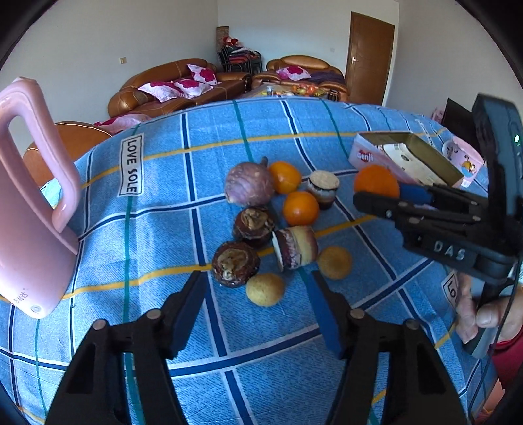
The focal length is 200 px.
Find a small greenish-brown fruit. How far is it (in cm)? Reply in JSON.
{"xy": [265, 288], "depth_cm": 12.7}
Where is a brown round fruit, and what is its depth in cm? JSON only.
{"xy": [335, 260], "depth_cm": 14.4}
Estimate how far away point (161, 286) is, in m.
0.143
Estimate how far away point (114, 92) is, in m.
1.470
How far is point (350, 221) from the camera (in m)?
0.193
